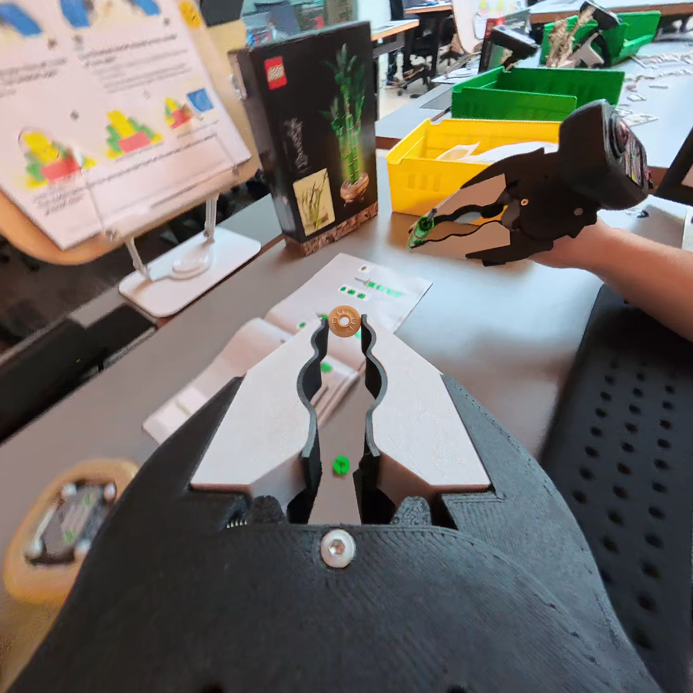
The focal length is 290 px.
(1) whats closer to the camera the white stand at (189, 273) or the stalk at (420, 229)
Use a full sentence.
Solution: Out of the white stand at (189, 273) and the stalk at (420, 229), closest to the camera is the stalk.
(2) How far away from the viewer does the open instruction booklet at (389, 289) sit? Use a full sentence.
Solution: The distance from the camera to the open instruction booklet at (389, 289) is 44.1 cm.
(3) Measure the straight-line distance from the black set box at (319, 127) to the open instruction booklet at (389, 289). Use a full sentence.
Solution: A straight line from the black set box at (319, 127) to the open instruction booklet at (389, 289) would be 24.9 cm long.
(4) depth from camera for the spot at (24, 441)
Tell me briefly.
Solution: The depth at the spot at (24, 441) is 34.3 cm.
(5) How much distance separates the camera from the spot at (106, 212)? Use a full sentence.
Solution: Seen from the camera, the spot at (106, 212) lies at a depth of 34.6 cm.
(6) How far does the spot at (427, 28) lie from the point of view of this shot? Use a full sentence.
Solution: Relative to the camera, the spot at (427, 28) sits at a depth of 342.1 cm.
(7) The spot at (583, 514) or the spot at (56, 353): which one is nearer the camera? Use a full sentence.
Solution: In the comparison between the spot at (583, 514) and the spot at (56, 353), the closer to the camera is the spot at (583, 514).
